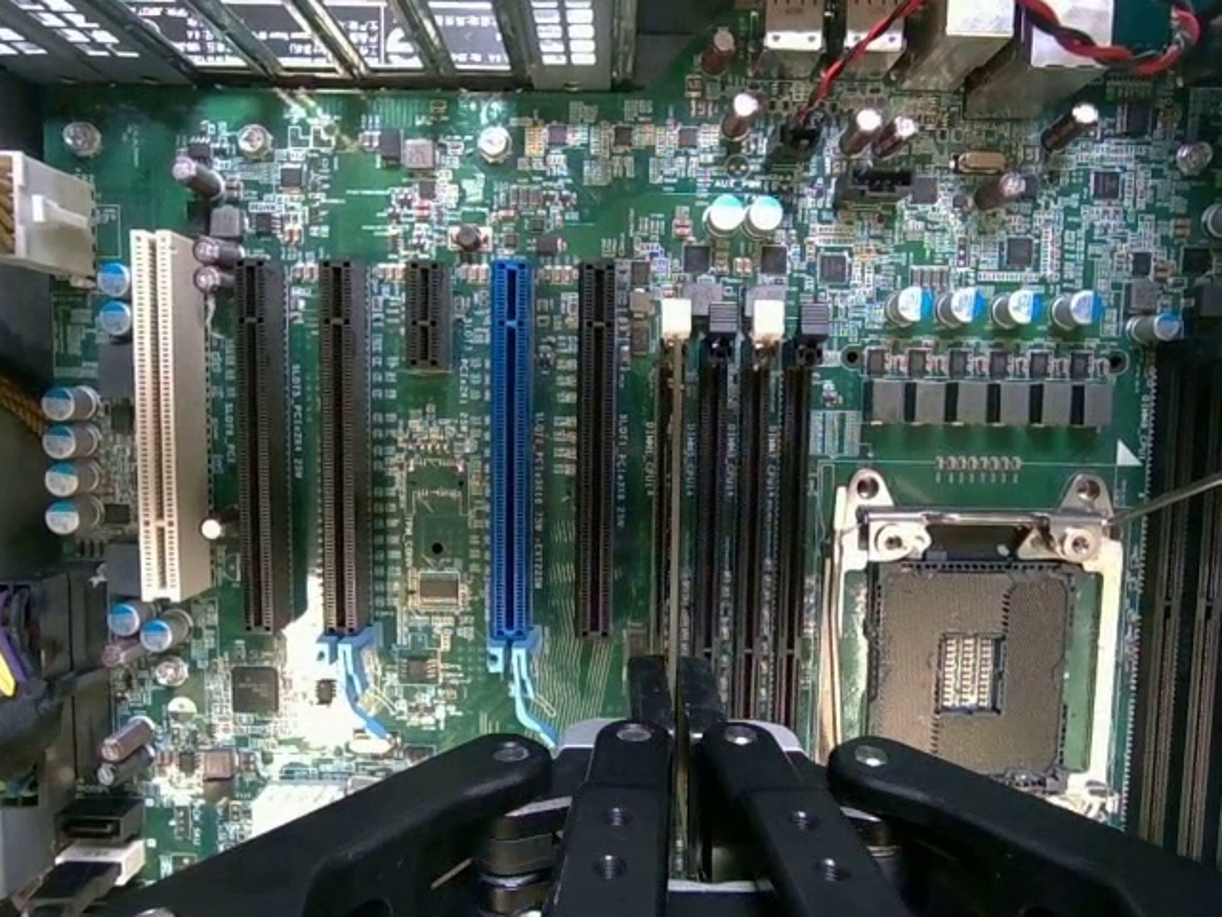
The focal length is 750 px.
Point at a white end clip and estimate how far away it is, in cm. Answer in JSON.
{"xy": [673, 318], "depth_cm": 17.0}
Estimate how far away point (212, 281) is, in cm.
17.1
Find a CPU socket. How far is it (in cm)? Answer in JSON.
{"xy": [980, 660], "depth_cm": 18.9}
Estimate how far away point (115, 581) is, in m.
0.18
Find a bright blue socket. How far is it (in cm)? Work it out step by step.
Position in the image: (508, 451)
Edge pixels: (510, 258), (510, 646)
Apparent size = 646 - 258 = 388 px
Physical size: about 9.1 cm
Depth = focal length * physical size / apparent size = 750 * 9.1 / 388 = 17.6 cm
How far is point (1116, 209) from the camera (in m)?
0.18
